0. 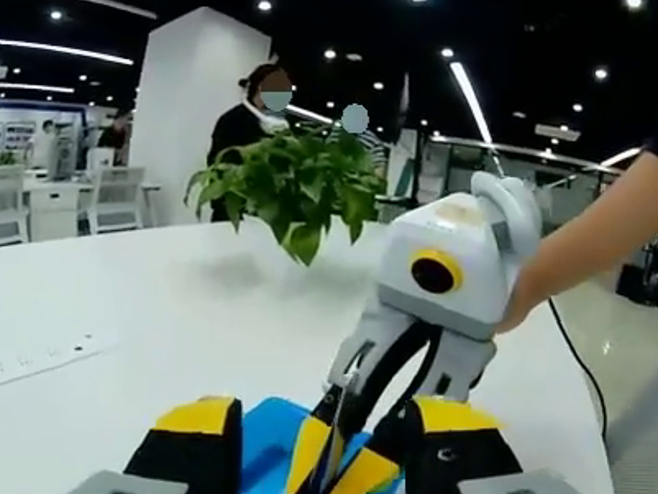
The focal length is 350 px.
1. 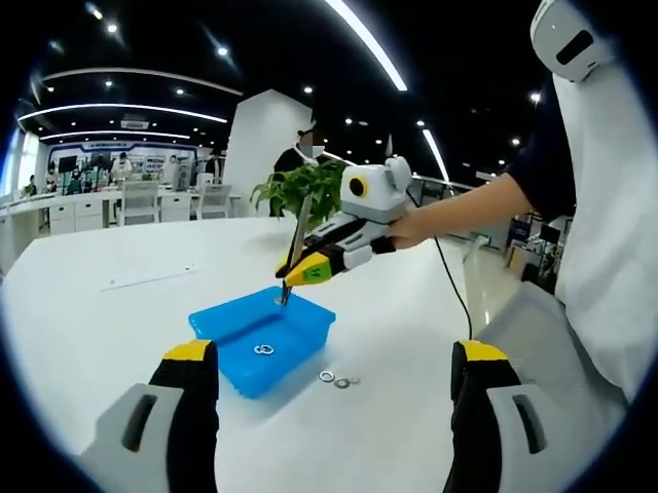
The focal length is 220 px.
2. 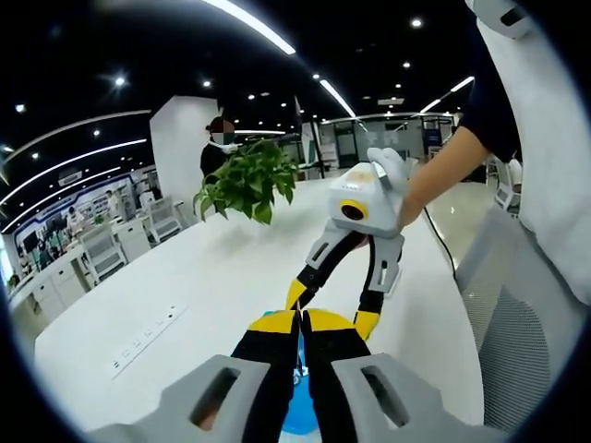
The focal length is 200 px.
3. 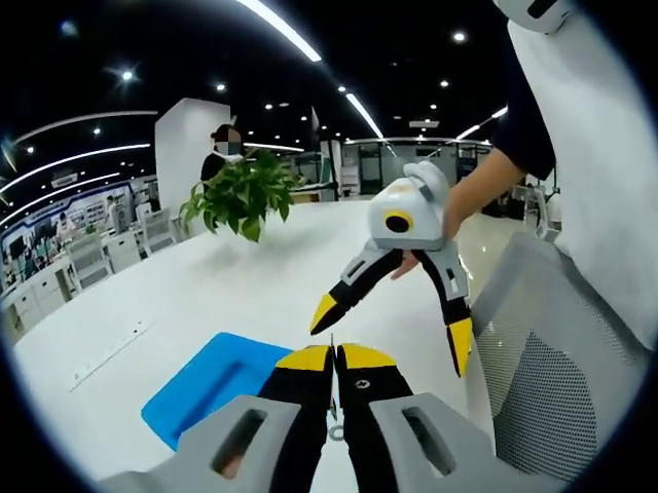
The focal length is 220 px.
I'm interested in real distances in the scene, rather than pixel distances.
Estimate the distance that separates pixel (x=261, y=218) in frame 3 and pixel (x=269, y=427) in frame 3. 0.61 m.
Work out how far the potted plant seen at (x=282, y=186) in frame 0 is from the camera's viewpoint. 0.61 m.
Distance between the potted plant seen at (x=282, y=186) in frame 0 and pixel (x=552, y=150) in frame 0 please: 5.75 m.
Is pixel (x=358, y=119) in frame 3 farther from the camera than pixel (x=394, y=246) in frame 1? Yep.
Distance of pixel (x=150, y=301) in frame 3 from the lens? 0.40 m.
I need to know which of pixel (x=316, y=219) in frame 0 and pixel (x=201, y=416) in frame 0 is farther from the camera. Pixel (x=316, y=219) in frame 0.
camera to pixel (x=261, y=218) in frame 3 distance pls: 0.61 m.
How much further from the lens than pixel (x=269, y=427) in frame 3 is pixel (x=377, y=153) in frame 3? 5.07 m.
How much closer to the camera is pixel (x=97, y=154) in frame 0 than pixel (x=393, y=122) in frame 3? 1.90 m.
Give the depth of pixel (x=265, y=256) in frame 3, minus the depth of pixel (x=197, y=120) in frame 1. -3.21 m.
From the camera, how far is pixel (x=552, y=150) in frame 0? 4.70 m.
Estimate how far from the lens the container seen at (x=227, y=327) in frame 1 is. 0.27 m.
